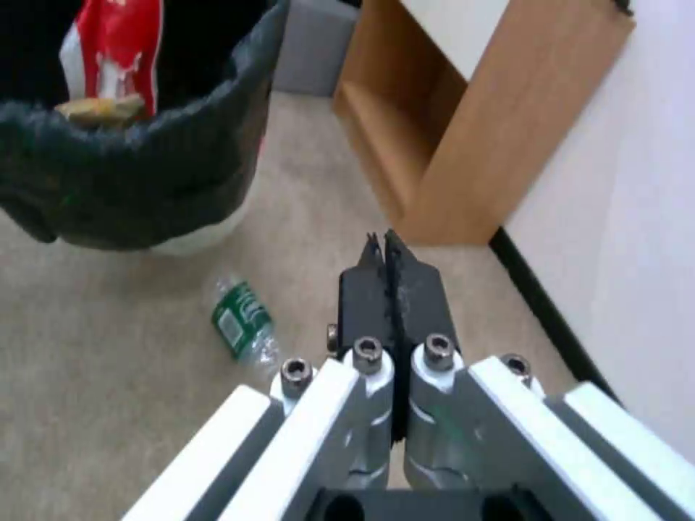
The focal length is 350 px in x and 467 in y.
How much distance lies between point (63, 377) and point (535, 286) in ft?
2.835

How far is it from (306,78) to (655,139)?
740 millimetres

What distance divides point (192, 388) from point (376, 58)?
758mm

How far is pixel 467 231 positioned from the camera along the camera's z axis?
83.5cm

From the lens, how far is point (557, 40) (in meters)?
0.601

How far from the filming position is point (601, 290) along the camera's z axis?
715 millimetres

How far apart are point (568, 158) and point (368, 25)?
51.0 cm

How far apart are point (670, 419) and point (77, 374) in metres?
0.903

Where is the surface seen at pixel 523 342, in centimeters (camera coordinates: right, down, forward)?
(37.6, 13.2, 75.5)

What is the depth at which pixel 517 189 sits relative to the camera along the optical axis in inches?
32.25

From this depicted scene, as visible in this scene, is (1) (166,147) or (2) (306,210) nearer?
(1) (166,147)

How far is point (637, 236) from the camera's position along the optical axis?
66.8 cm

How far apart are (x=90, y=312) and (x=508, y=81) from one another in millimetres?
672

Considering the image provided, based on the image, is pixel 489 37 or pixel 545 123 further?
pixel 545 123

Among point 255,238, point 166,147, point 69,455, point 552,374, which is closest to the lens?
point 166,147

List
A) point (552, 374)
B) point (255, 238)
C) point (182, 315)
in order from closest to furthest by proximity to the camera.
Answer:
point (182, 315), point (255, 238), point (552, 374)

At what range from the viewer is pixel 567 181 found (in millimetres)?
770

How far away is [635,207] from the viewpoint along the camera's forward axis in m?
0.670

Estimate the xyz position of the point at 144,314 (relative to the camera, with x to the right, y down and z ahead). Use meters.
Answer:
(-0.254, 0.050, 0.441)

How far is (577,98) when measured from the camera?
2.346 feet

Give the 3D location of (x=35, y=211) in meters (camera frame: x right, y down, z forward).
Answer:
(-0.218, -0.026, 0.246)

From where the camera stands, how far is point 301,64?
876mm

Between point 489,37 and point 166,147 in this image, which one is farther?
point 489,37
